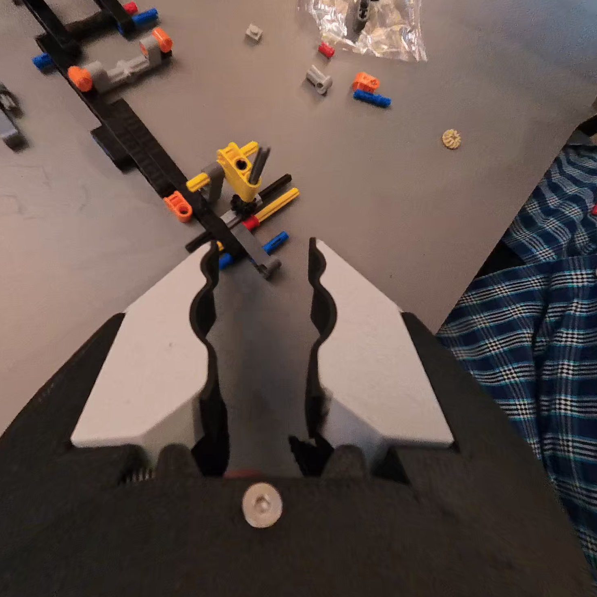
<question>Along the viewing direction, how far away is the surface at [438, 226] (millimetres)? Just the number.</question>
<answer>213</answer>
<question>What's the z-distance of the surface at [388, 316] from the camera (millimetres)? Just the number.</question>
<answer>95</answer>
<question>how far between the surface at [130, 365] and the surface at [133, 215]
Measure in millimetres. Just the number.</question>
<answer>108</answer>
